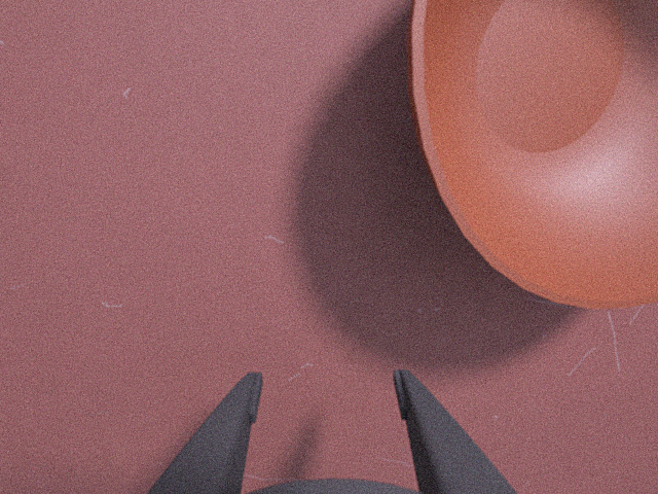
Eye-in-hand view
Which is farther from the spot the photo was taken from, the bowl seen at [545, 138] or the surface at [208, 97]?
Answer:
bowl seen at [545, 138]
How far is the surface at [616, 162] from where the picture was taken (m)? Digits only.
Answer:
0.17
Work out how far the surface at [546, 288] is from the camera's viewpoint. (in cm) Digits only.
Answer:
13
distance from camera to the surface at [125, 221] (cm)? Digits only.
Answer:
15
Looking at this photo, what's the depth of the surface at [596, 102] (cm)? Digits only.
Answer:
17
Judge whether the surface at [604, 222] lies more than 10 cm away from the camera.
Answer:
Yes
